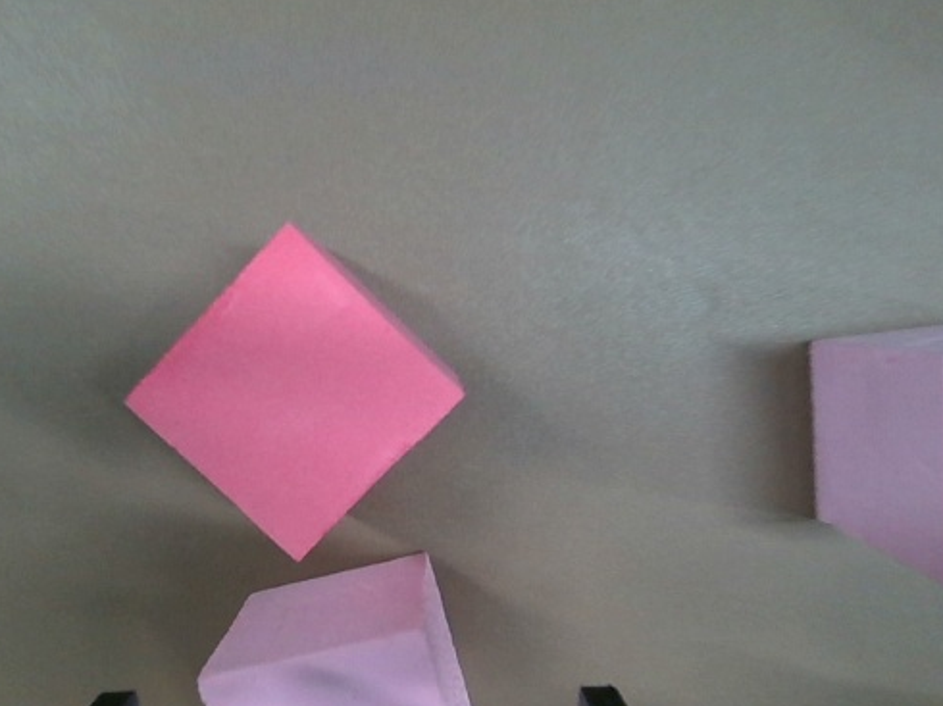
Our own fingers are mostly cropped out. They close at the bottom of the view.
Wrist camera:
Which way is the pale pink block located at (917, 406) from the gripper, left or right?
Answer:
right
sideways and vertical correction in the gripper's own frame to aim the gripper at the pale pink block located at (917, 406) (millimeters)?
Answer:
138 mm to the right and 62 mm up
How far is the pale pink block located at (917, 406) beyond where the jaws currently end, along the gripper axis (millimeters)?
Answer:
around 27 mm
